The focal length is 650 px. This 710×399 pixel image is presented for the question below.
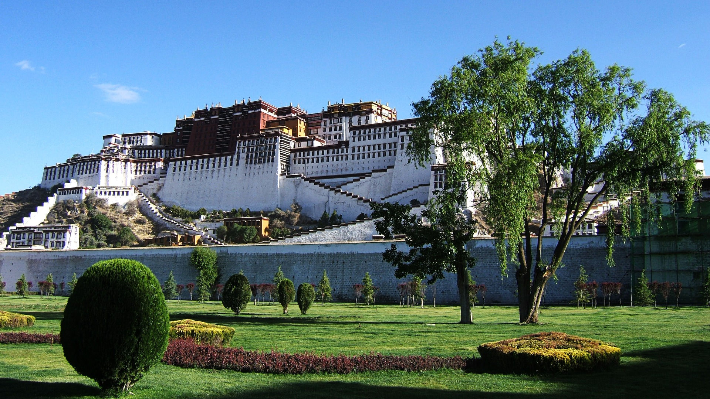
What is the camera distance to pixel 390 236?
2434 centimetres

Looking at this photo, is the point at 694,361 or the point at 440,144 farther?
the point at 440,144

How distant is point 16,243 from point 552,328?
75230 millimetres

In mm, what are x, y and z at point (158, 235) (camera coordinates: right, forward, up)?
(-23849, 79500, -4428)

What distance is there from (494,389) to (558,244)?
524 inches

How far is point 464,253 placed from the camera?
22.8m

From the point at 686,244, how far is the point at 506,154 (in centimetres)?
1937

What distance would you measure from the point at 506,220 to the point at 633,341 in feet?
19.5

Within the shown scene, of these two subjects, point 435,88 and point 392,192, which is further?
point 392,192

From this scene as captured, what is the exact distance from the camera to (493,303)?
38.1 metres

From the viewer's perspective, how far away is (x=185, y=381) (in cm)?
1065

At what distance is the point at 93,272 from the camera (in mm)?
9305

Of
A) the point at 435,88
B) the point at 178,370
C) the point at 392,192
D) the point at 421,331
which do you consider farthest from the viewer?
the point at 392,192

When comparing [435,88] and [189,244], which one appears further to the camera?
[189,244]

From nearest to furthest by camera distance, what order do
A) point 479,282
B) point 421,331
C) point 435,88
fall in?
point 421,331
point 435,88
point 479,282

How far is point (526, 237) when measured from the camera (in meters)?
22.7

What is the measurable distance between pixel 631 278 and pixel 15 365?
31.4 m

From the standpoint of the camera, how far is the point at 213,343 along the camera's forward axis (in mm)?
14125

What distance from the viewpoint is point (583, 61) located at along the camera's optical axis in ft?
72.7

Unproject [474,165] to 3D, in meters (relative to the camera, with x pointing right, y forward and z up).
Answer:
(4.12, 22.52, 1.16)

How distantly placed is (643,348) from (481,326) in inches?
263

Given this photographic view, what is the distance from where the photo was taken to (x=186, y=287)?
5009cm

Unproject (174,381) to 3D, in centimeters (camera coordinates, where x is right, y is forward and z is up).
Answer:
(-295, 1071, -298)
